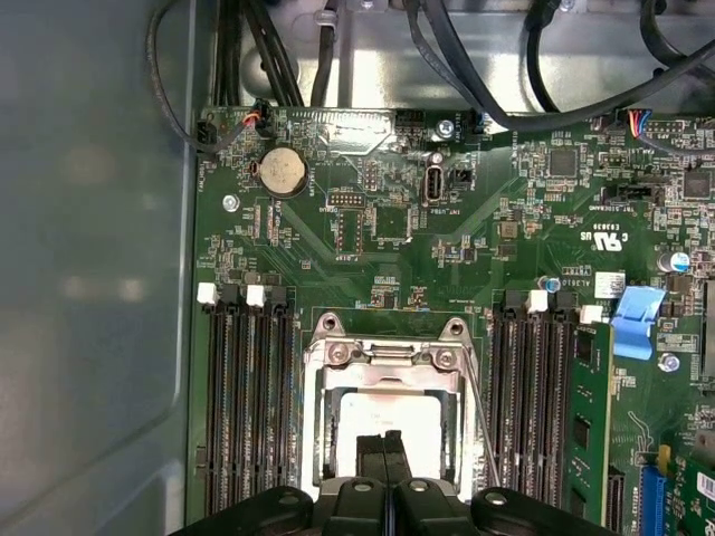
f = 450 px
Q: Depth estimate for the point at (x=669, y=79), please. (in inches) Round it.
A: 7 in
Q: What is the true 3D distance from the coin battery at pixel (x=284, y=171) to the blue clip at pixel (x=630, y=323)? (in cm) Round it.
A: 16 cm
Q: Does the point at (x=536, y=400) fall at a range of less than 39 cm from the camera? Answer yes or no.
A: yes
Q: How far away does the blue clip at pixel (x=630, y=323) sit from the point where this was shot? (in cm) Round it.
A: 19 cm
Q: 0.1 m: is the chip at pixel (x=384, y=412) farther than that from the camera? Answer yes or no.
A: yes
